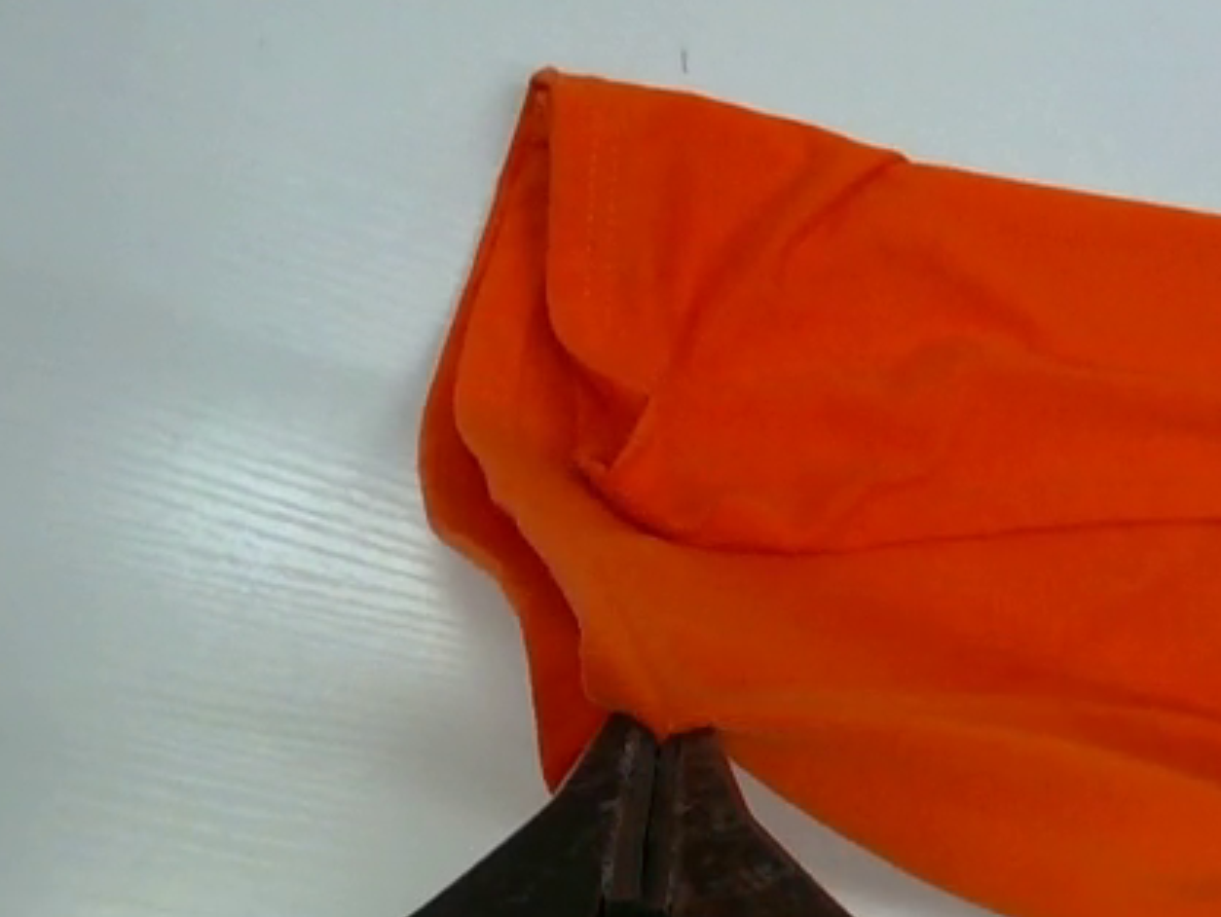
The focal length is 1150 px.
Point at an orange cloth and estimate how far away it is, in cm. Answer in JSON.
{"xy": [1158, 570], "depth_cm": 34.8}
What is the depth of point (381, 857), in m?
0.299
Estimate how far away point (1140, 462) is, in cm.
34.6
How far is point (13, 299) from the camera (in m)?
0.287
